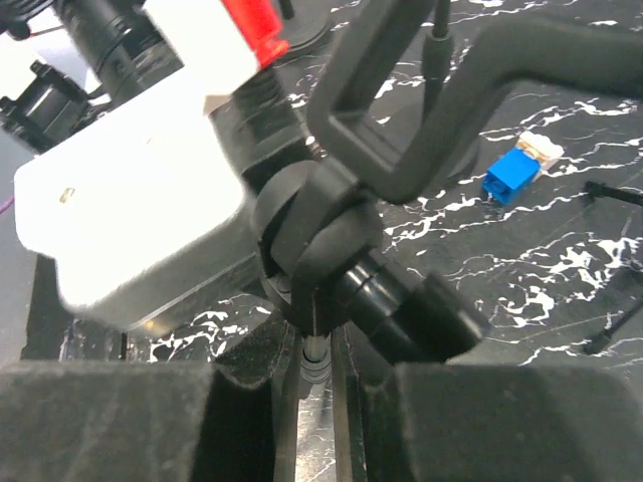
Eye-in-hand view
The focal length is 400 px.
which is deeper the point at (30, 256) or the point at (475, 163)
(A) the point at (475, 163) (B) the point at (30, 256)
B
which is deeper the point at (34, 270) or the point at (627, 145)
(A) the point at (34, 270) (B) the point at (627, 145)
A
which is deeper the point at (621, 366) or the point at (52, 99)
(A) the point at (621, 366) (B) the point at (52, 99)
B
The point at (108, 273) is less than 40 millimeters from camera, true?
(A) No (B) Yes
A
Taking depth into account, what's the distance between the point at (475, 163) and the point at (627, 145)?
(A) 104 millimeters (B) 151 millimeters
B
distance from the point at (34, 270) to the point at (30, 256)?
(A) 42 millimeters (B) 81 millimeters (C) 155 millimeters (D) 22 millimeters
D
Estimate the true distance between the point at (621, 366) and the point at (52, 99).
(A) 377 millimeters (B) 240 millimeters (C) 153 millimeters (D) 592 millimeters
D
